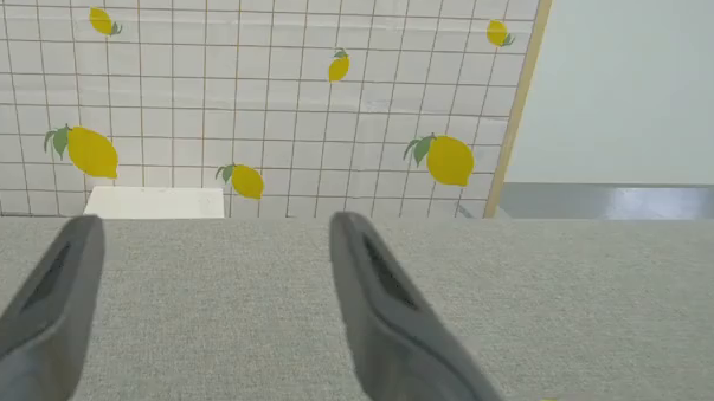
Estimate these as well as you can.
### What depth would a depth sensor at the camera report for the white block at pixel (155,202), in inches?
34.5 inches.

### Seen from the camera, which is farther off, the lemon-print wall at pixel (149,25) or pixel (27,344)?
The lemon-print wall at pixel (149,25).

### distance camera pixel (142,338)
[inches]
11.7 inches.

